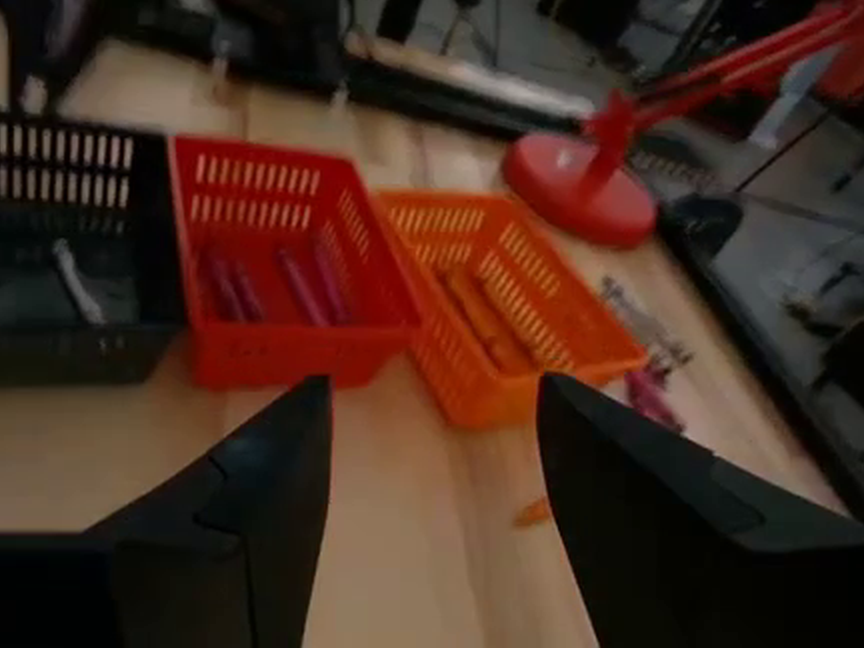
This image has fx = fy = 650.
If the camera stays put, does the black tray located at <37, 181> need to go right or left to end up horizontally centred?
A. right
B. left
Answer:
A. right
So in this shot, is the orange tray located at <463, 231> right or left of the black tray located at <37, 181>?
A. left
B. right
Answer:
B. right
